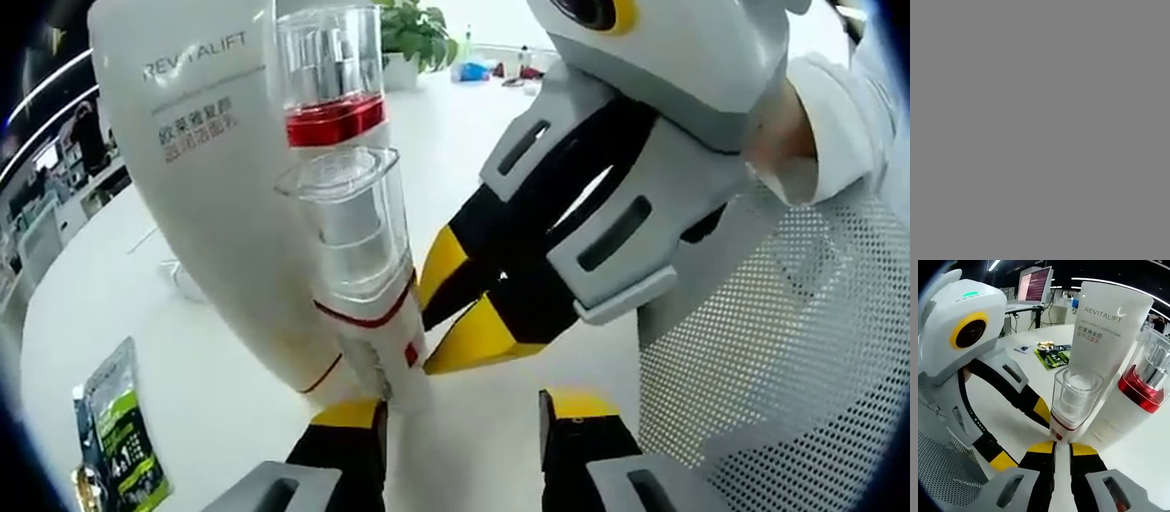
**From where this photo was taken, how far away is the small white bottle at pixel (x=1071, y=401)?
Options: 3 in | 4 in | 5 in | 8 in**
3 in

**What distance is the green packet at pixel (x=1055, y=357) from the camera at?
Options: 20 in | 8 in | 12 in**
12 in

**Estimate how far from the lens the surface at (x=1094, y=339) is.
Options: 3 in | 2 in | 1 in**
3 in

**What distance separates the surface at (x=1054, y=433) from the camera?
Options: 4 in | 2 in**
4 in

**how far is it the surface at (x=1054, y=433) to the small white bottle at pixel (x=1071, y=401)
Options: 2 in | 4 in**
2 in

